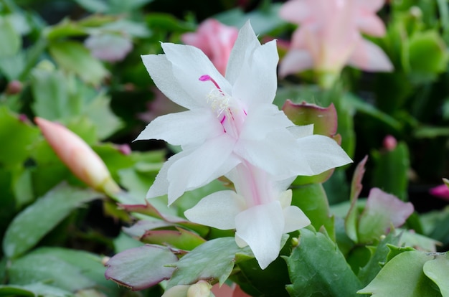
Say the depth of the white christmas cactus flower at (227, 118). (in centimetres) -> approximately 21.8 centimeters
Of the green leaf at (47, 272) and the out-of-focus leaf at (353, 200), which has the smaller depth? -> the out-of-focus leaf
I need to know: is the flat green leaf segment at (208, 262) over 40 centimeters from the camera? Write 1 for yes and 0 for no. -> 0
How far is the green leaf at (47, 272) to the out-of-focus leaf at (353, 200)? (in centimetres) -> approximately 11.1 centimeters
